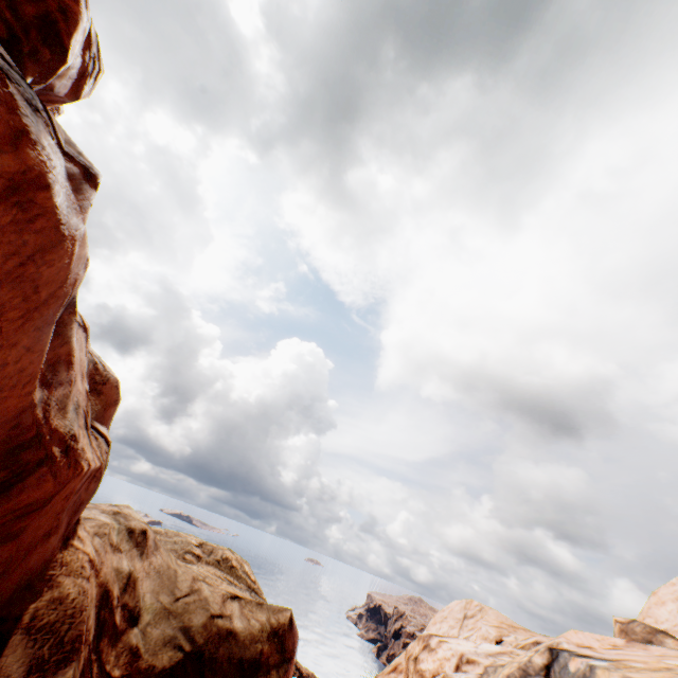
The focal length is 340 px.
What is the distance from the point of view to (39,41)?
398cm

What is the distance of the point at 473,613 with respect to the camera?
57500mm

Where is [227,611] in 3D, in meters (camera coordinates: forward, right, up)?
(8.85, -2.92, -7.12)

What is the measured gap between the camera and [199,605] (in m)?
8.65

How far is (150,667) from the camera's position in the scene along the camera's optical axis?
677cm

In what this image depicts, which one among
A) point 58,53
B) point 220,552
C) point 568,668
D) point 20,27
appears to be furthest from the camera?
point 568,668

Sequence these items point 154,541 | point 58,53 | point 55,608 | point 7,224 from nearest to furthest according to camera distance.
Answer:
point 7,224 → point 58,53 → point 55,608 → point 154,541

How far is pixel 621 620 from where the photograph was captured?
117 ft

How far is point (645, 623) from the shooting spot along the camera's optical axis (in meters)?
34.3

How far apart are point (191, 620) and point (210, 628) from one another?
0.50m

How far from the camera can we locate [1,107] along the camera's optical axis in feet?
9.37

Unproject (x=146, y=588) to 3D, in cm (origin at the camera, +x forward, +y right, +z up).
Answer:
(857, -486, -631)

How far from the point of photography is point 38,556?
509 cm

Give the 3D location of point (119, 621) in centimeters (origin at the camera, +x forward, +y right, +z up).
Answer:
(695, -451, -579)

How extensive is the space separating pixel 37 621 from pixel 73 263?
4.97 m

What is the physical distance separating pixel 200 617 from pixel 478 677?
2452cm

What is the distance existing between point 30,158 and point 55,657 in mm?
6136

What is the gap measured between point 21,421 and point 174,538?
1159cm

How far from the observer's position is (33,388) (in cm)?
431

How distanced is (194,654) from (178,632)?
0.60 meters

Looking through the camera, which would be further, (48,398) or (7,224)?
(48,398)

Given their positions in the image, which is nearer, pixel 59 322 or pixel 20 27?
pixel 20 27

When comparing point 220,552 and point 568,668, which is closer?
point 220,552
